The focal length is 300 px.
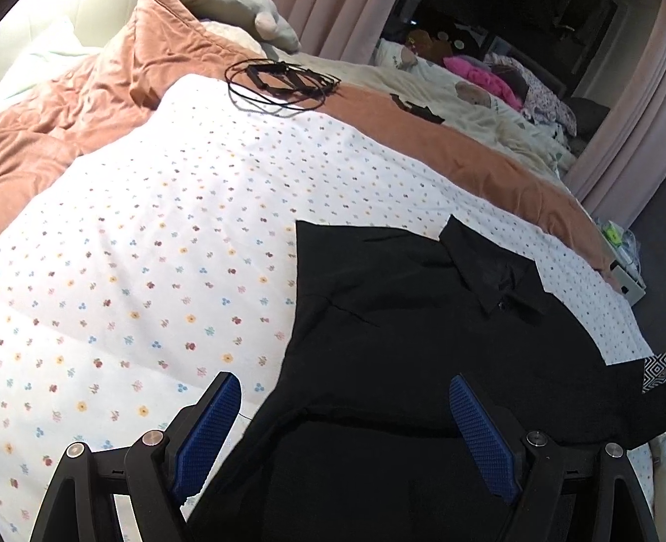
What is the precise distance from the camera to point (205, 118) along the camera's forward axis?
449mm

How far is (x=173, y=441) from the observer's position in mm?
67

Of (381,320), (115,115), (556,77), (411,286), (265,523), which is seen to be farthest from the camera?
(556,77)

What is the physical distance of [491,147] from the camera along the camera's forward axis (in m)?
0.709

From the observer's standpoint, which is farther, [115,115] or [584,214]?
[584,214]

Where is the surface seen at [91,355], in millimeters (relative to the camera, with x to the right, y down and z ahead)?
(-188, 61, 172)

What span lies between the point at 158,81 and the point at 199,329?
514 millimetres

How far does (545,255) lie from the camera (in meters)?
0.511

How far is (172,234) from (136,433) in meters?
0.203

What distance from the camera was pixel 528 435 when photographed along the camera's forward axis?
0.209 ft

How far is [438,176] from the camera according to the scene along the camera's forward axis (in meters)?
0.535

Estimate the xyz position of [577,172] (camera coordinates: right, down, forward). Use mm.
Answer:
(1270, -546, 1142)

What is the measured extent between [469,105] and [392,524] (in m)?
1.247

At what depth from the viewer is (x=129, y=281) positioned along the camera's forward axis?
0.231m

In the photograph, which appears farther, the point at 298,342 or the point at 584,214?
the point at 584,214

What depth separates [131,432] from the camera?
0.149m

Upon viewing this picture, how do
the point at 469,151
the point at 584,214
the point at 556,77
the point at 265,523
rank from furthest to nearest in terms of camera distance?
the point at 556,77 > the point at 584,214 > the point at 469,151 > the point at 265,523

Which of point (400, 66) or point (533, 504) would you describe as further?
point (400, 66)

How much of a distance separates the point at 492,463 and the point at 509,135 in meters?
1.126

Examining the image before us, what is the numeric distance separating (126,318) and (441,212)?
45.5 cm

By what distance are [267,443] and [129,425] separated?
9.9cm

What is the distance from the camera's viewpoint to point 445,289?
31.3 centimetres

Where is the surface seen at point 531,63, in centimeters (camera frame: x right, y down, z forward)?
(151.3, -166.2, 155.7)
